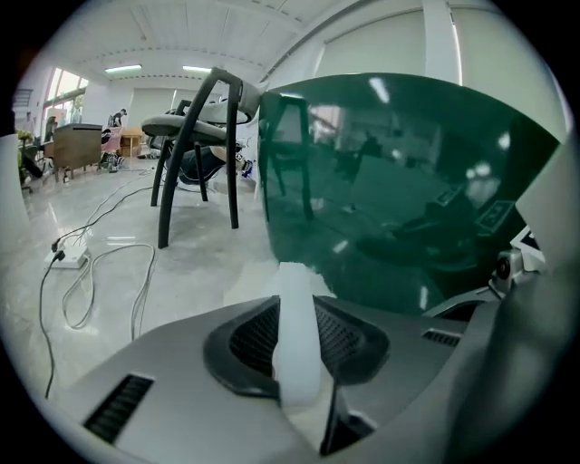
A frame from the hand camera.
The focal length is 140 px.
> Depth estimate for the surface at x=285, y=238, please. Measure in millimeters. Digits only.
444
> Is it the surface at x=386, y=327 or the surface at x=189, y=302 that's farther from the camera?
surface at x=189, y=302
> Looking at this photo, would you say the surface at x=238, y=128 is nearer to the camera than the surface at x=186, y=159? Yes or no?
No
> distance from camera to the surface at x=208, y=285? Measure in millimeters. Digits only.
337
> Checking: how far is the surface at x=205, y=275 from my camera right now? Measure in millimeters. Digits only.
361
